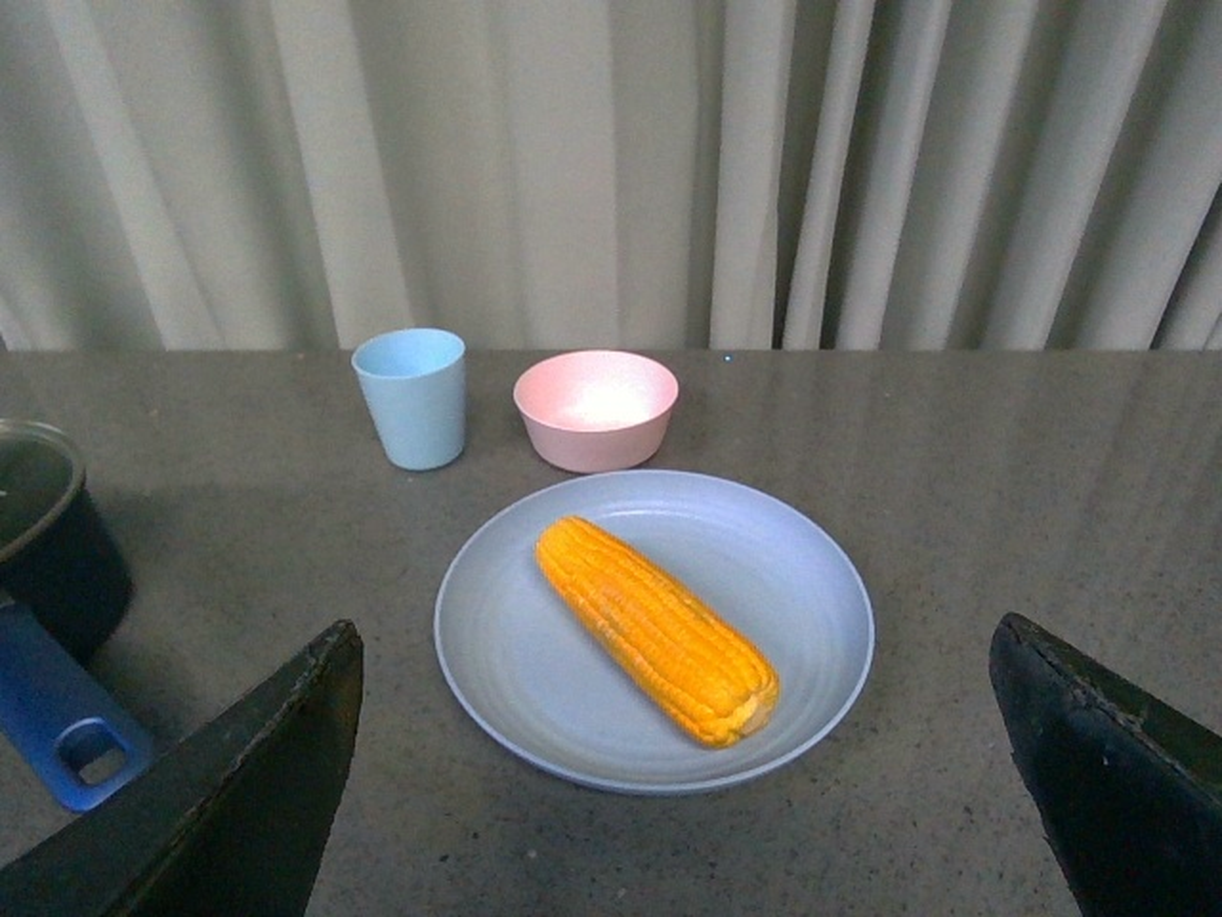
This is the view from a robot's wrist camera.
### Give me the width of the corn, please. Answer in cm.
4.8 cm

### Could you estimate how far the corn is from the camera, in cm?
35.3 cm

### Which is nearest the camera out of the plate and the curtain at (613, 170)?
The plate

